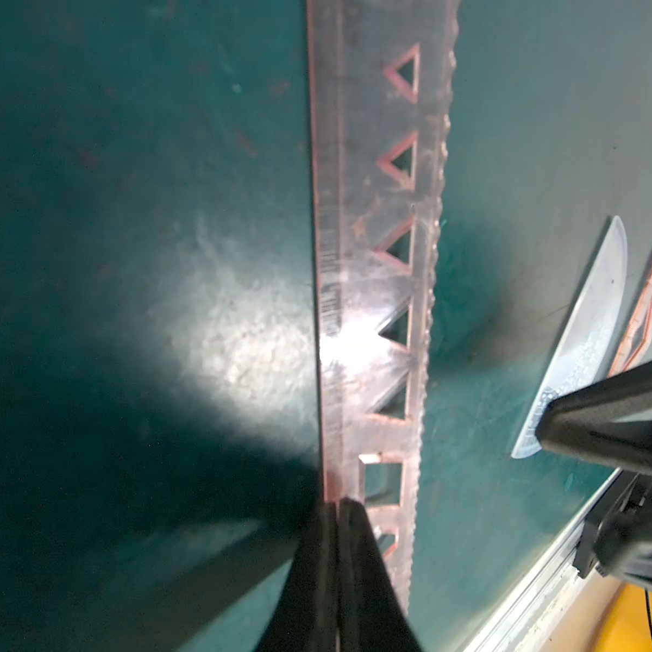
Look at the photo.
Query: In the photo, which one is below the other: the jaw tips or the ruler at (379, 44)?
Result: The jaw tips
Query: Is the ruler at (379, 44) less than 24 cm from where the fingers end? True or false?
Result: True
